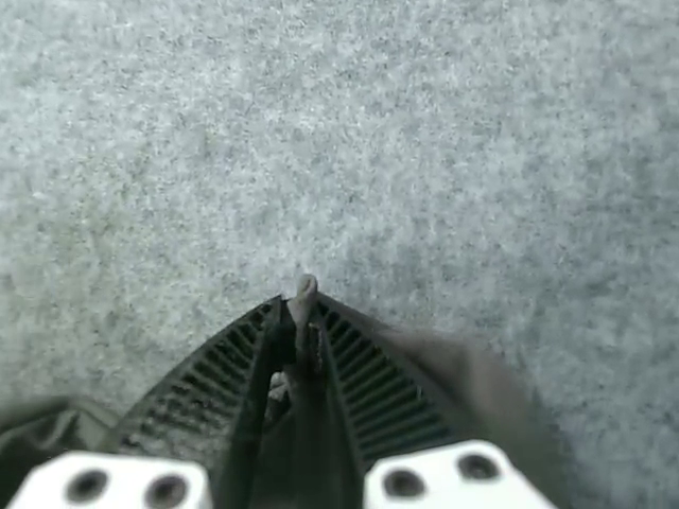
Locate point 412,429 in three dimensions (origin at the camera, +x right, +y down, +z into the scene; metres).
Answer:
(0.014, 0.032, 0.085)

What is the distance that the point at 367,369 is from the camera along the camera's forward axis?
0.332 ft

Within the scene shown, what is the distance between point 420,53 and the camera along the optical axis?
5.64 inches

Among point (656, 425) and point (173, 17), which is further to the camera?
point (173, 17)

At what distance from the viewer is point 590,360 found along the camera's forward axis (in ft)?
0.414

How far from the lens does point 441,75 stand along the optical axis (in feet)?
0.464

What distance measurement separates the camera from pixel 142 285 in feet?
0.490

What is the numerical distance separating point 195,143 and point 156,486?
0.349 feet

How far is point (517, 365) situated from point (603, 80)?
8.2 centimetres

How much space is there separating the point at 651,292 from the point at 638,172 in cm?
3.2

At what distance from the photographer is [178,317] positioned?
5.77 inches

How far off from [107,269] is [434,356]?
0.103 m

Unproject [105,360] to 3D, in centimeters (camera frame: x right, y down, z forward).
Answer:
(-7.0, 3.4, 14.9)

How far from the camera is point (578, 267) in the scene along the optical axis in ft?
0.424

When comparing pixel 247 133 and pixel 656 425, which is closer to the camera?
pixel 656 425

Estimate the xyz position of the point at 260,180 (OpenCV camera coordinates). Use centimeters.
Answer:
(-2.2, -2.1, 14.7)

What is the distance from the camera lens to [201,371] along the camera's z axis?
10.1 centimetres

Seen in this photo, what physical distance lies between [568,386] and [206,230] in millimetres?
111

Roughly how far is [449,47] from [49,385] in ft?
0.524

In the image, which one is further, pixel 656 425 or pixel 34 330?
pixel 34 330

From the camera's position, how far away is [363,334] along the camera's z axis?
0.111 m
